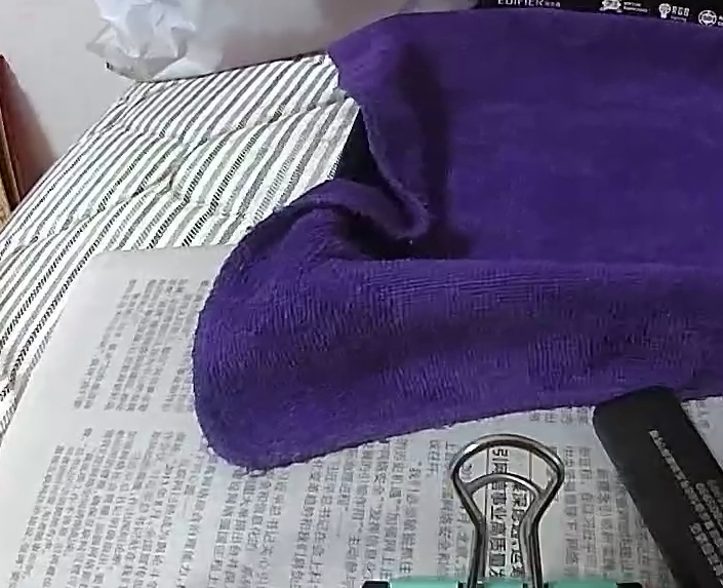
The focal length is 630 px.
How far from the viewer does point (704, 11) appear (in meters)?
0.34

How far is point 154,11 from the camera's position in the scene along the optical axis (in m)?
0.35

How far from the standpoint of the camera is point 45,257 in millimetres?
253

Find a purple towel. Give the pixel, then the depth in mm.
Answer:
(666, 221), 194 mm

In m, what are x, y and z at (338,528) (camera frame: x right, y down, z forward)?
(-0.006, 0.052, 0.134)

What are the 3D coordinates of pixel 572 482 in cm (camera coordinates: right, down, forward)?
(4.8, 4.3, 13.3)

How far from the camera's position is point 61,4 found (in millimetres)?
526

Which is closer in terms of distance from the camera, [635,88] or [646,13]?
[635,88]

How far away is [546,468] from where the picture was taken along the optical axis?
0.438 feet

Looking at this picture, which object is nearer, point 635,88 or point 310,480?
point 310,480

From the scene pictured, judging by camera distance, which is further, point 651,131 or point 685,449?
point 651,131

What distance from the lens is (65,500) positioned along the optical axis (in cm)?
15.1

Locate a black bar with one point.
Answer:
(717, 549)

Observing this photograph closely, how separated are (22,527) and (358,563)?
97 millimetres

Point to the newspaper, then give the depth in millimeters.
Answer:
(122, 528), 142 millimeters

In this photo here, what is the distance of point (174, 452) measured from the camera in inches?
6.17

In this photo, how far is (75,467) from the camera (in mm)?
158

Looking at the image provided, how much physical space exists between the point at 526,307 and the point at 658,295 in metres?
0.03

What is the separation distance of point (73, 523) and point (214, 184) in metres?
0.16

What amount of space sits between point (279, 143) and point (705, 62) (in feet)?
0.68
